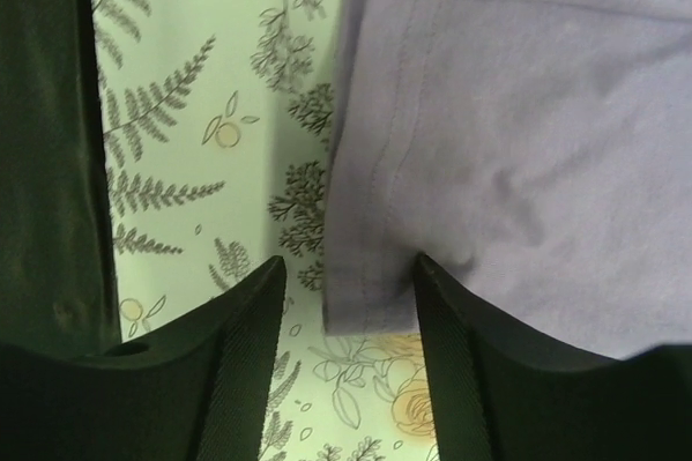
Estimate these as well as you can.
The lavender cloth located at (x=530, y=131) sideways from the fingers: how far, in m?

right: 0.056

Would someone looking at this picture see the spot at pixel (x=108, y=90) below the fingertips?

no

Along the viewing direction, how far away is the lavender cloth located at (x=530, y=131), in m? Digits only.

0.138

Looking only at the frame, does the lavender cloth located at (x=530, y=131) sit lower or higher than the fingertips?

higher

